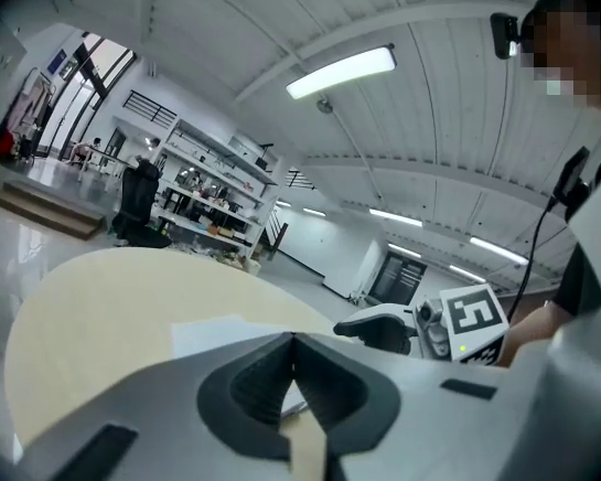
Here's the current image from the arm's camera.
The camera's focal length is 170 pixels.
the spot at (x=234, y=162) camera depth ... 8.5 ft
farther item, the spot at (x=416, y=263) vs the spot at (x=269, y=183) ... the spot at (x=416, y=263)
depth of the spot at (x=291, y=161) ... 11.2 ft
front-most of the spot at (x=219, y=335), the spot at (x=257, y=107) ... the spot at (x=219, y=335)
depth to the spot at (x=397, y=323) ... 0.6 ft
